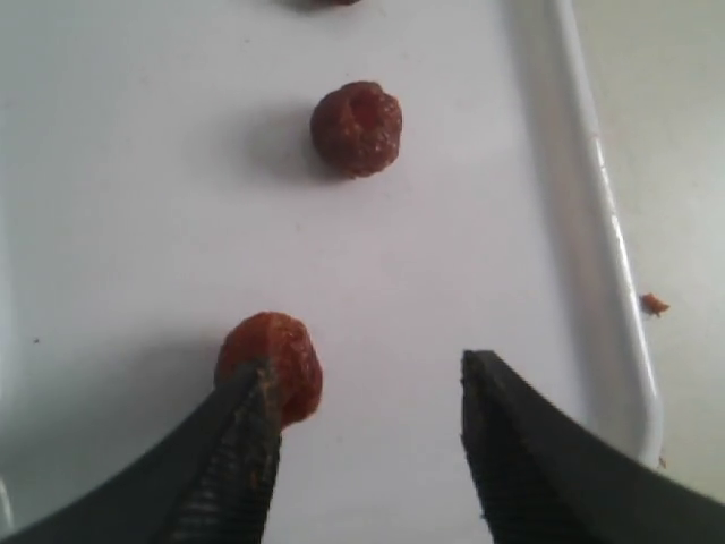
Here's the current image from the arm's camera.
Query: From the camera, how far is the tray located at column 589, row 204?
Result: 18.3 cm
Query: Estimate the camera's range to pixel column 457, row 470.
Result: 16.5 cm
Query: What's the z-distance of pixel column 338, row 217 from the camera?
Result: 16.6 cm
Query: How far is pixel column 488, row 54 from where the picture was taken?
Result: 18.6 cm
Query: From this vantage point, how far off is pixel column 227, row 479?
Result: 8.5 cm
Query: Along the viewing direction, how far away is pixel column 90, row 84?
Result: 15.3 cm
Query: the depth at pixel column 42, row 139?
Result: 14.9 cm
Query: Let me know the depth of pixel column 213, row 158.
Result: 15.9 cm
